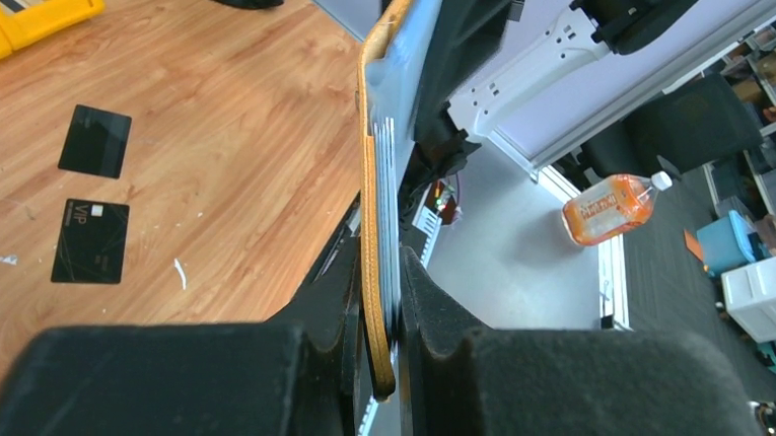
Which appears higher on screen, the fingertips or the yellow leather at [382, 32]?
The yellow leather at [382, 32].
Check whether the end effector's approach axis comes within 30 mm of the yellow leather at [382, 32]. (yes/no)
No.
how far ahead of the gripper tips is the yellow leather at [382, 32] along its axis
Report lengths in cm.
Around 3.1 cm.
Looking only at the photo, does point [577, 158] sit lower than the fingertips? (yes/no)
No.
